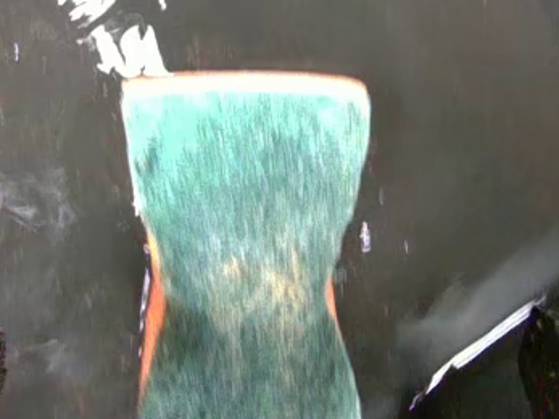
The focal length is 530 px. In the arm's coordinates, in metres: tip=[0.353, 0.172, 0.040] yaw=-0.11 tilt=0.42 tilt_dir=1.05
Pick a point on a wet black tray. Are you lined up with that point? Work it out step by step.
Wet black tray: at (521, 52)
Going straight down, the gripper lands at: (226, 264)
Gap right in the picture ≈ 0.085 m
Gap up in the picture ≈ 0.060 m
Picture right, in the arm's axes = (cos(yaw), sin(yaw)) = (cos(-0.11), sin(-0.11)) = (0.994, -0.110)
Picture up, in the arm's axes = (-sin(yaw), cos(yaw)) = (0.110, 0.994)
Move = gap right × picture right + gap up × picture up = 0.085 × (0.994, -0.110) + 0.060 × (0.110, 0.994) = (0.091, 0.050) m
New position = tip + move = (0.353, 0.172) + (0.091, 0.050) = (0.444, 0.222) m
Length of the move = √(0.091² + 0.050²) = 0.104 m
Lined up (within 0.02 m)? 0.104 ≥ 0.02, so no
